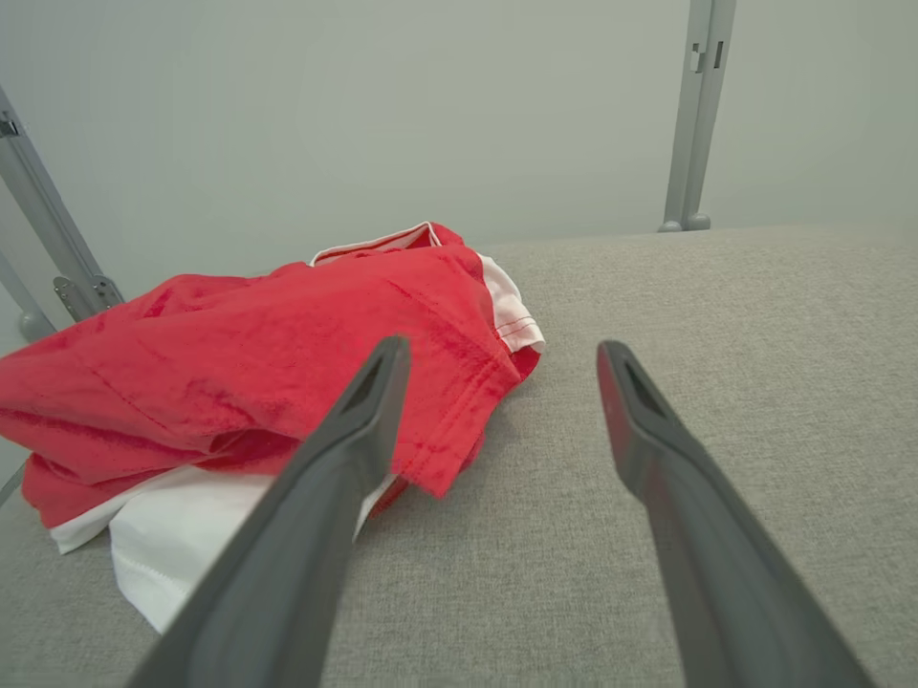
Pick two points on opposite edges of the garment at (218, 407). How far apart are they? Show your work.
True span ≈ 23.8 cm
Endpoints: (26, 447), (542, 341)
Span in the image = √((542 - 26)² + (447 - 341)²) = 527 px
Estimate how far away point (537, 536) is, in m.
0.204
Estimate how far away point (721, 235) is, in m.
0.438
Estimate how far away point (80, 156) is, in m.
0.656
